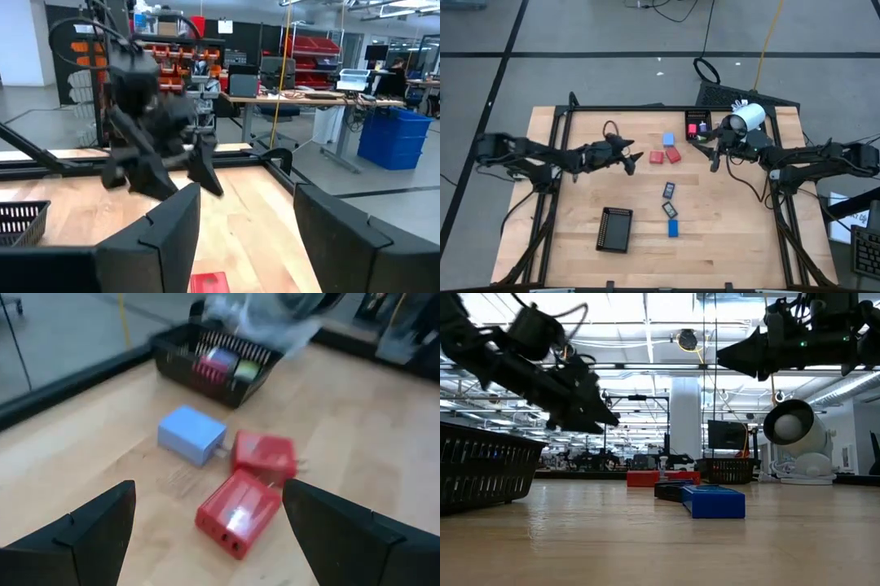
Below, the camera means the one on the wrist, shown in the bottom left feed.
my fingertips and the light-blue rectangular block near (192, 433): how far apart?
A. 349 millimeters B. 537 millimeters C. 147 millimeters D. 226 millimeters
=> C. 147 millimeters
